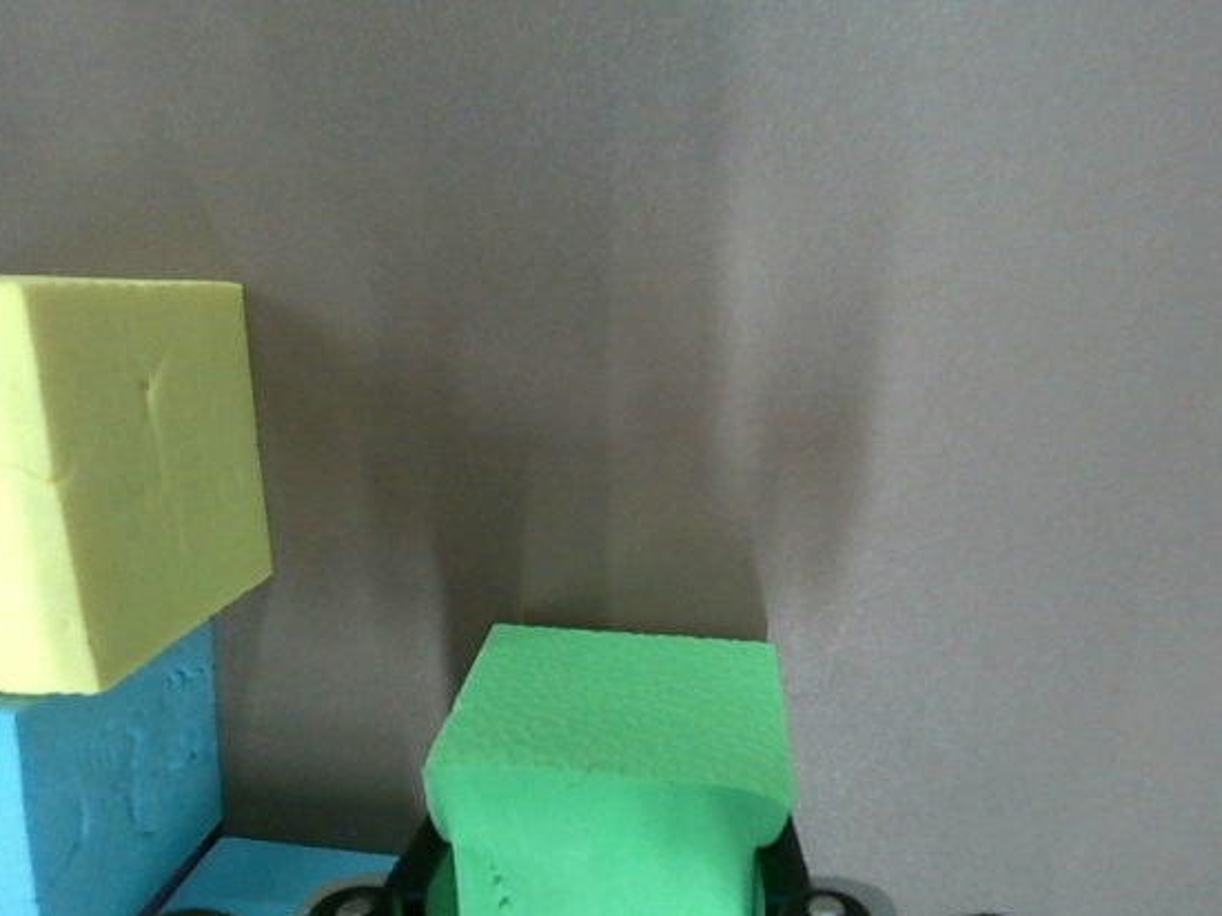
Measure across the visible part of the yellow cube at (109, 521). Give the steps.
Physical size: about 6.3 cm
Opposite edges: (109, 280), (109, 684)
Size in the image = 684 - 280 = 404 px
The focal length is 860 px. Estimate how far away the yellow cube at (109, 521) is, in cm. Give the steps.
Depth = focal length * physical size / size in the image = 860 * 6.3 / 404 = 13.4 cm
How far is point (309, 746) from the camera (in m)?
0.199
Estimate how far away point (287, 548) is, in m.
0.186
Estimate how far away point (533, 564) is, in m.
0.185
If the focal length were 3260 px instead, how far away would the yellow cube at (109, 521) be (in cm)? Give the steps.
Depth = focal length * physical size / size in the image = 3260 * 6.3 / 404 = 50.8 cm
